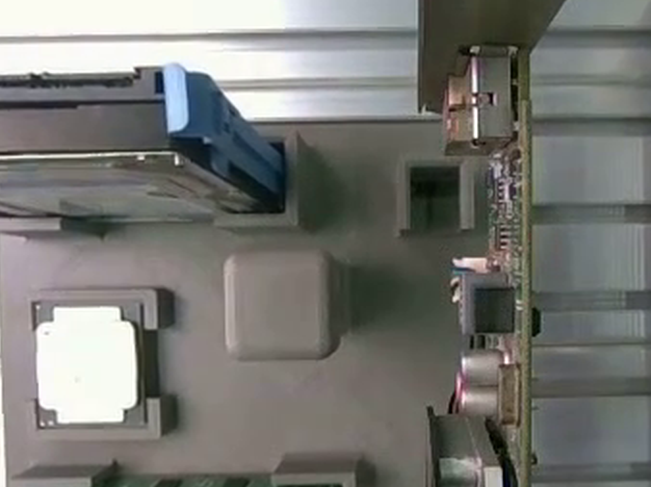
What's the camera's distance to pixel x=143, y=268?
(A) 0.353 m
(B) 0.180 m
A
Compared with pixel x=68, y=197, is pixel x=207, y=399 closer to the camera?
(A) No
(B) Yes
A
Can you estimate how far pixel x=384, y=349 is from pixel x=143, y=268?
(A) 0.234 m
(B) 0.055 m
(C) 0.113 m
C
